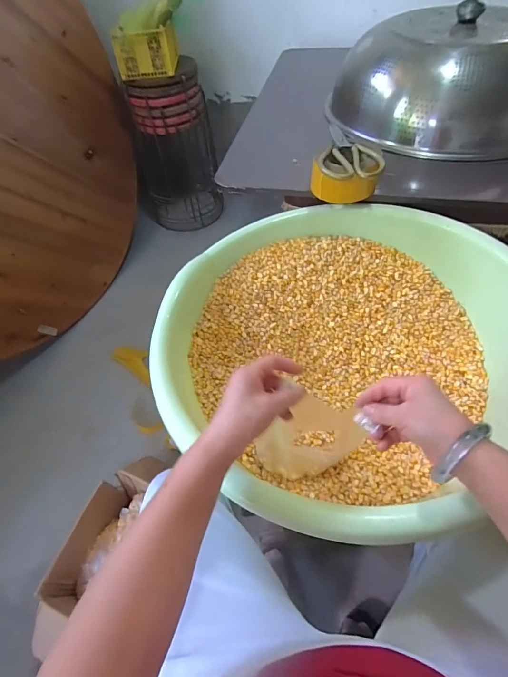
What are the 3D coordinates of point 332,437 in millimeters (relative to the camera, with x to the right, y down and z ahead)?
(123, 156, 567)

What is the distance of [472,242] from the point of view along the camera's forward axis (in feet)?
1.990

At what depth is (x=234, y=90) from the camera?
4.951ft

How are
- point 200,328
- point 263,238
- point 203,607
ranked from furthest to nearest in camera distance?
point 263,238, point 200,328, point 203,607

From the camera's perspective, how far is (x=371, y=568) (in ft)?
2.701

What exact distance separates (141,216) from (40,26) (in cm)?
73.2

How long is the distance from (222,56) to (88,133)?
61.7 cm

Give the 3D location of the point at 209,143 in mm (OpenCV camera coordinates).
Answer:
(-191, -834, 1547)

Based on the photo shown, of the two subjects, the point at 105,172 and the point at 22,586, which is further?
the point at 105,172

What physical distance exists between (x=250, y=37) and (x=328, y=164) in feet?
3.734

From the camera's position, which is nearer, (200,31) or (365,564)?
(365,564)

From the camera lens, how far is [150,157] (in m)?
1.426

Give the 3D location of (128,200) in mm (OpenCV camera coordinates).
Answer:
(-527, -577, 1513)

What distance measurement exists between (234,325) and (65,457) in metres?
0.744

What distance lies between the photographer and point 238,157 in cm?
78.6

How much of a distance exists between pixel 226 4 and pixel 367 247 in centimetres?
122.8

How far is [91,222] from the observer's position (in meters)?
1.390

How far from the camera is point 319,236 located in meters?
0.723

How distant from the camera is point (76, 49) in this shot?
3.895ft

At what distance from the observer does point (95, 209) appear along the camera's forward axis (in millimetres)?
1397

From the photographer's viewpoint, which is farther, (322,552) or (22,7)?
(22,7)

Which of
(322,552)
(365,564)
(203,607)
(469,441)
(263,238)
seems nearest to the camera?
(469,441)

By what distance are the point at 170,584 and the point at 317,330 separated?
46.7cm
